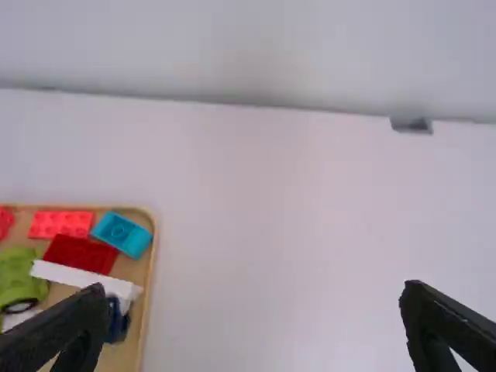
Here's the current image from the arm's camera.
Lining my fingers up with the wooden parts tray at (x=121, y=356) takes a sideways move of 5.1 inches to the left.
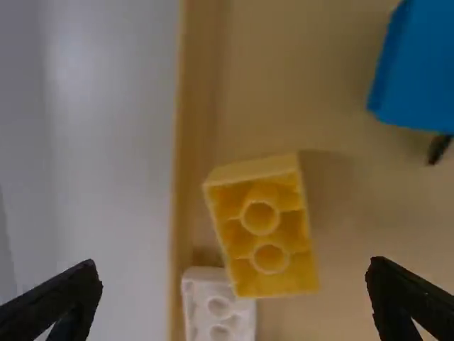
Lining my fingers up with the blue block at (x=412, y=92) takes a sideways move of 1.8 inches to the right.
